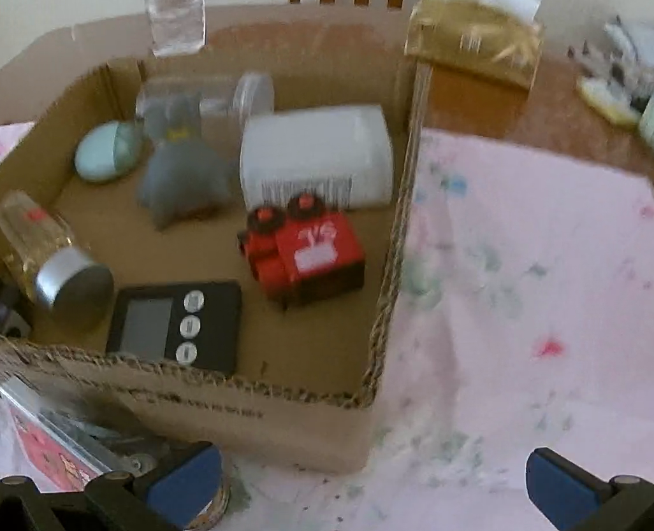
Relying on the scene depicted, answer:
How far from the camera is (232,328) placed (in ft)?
0.715

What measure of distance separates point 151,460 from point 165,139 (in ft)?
0.574

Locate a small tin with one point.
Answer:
(210,505)

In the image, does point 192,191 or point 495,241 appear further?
point 495,241

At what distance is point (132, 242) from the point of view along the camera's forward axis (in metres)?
0.271

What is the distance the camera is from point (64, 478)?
0.172m

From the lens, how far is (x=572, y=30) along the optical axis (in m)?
1.050

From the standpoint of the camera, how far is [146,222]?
0.281 metres

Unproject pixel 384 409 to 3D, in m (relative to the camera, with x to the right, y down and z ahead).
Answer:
(0.027, 0.068, 0.216)

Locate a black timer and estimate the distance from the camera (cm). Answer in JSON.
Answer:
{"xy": [178, 323], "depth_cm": 22.1}

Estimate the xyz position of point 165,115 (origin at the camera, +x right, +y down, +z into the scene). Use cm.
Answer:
(-9.3, -8.8, 25.3)

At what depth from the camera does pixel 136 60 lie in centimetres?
32.0

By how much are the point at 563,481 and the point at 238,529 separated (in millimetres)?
144

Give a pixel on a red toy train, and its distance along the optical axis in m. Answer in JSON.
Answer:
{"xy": [303, 253], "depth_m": 0.217}

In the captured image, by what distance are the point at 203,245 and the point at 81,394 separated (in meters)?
0.115

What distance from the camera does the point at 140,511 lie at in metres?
0.071

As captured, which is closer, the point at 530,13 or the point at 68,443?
the point at 68,443

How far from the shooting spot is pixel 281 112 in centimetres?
33.9

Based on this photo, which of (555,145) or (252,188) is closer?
(252,188)

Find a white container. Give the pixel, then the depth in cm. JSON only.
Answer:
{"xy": [319, 164], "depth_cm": 25.1}

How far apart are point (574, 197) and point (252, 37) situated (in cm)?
38.2
